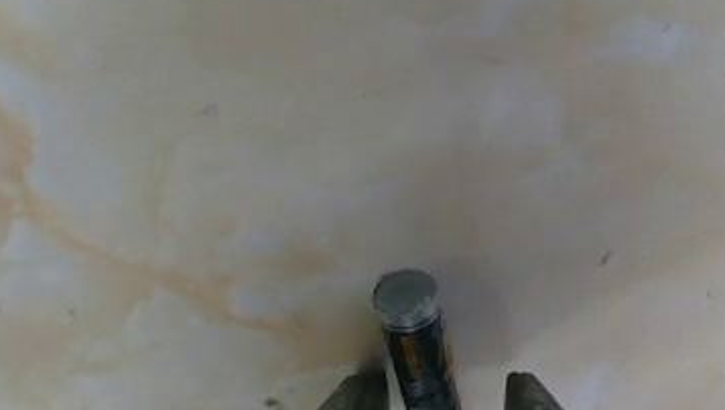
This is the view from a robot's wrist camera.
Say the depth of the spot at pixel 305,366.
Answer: 14.4 centimetres
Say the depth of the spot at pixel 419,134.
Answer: 12.7 centimetres
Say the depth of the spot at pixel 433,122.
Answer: 12.6 centimetres
